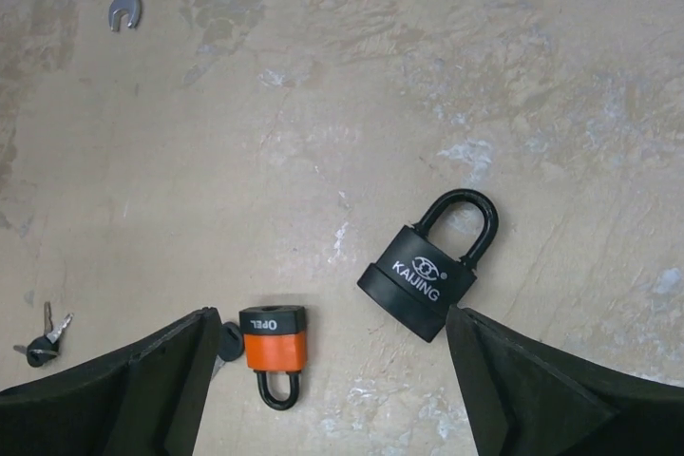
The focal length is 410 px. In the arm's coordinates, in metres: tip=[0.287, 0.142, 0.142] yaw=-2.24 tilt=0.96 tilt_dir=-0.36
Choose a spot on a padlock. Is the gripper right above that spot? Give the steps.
Padlock: at (416, 282)
Where the gripper would land: (404, 291)
Offset right in the image ~ 0.007 m
Offset up in the image ~ 0.006 m
Image right, in the arm's axes = (cos(yaw), sin(yaw)) = (cos(-2.24), sin(-2.24)) = (-0.620, -0.784)
Image up, in the arm's axes = (-sin(yaw), cos(yaw)) = (0.784, -0.620)
Move = offset right * image right + offset up * image up = 0.007 * (-0.620, -0.784) + 0.006 * (0.784, -0.620) = (0.000, -0.009) m
New position = tip + move = (0.287, 0.142) + (0.000, -0.009) = (0.287, 0.133) m
Distance to move = sqrt(0.000**2 + (-0.009)**2) = 0.009 m
Lined up (within 0.02 m)? 0.009 < 0.02, so yes
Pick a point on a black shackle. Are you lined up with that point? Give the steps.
Black shackle: at (461, 195)
Where the gripper would land: (404, 291)
Offset right in the image ~ 0.032 m
Offset up in the image ~ 0.057 m
Image right, in the arm's axes = (cos(yaw), sin(yaw)) = (cos(-2.24), sin(-2.24)) = (-0.620, -0.784)
Image up, in the arm's axes = (-sin(yaw), cos(yaw)) = (0.784, -0.620)
Move = offset right * image right + offset up * image up = 0.032 * (-0.620, -0.784) + 0.057 * (0.784, -0.620) = (0.025, -0.060) m
New position = tip + move = (0.287, 0.142) + (0.025, -0.060) = (0.312, 0.082) m
Distance to move = sqrt(0.025**2 + (-0.060)**2) = 0.065 m
Lined up (within 0.02 m)? 0.065 >= 0.02, so no
